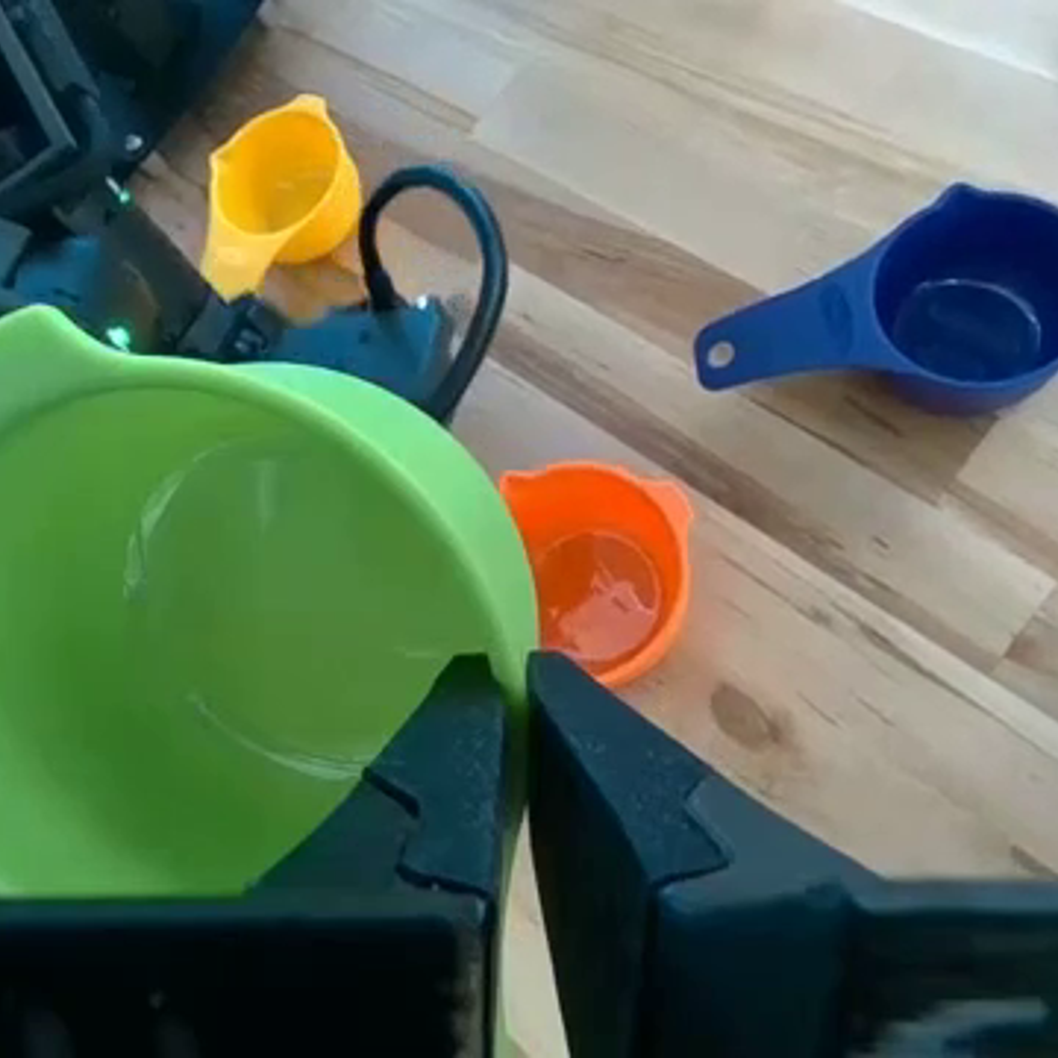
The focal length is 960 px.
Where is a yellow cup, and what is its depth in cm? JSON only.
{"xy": [283, 177], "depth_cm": 48.3}
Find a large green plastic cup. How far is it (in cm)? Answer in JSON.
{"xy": [207, 548], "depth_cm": 14.2}
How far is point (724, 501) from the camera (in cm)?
39.6
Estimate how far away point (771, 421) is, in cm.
39.7
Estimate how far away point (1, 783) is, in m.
0.129
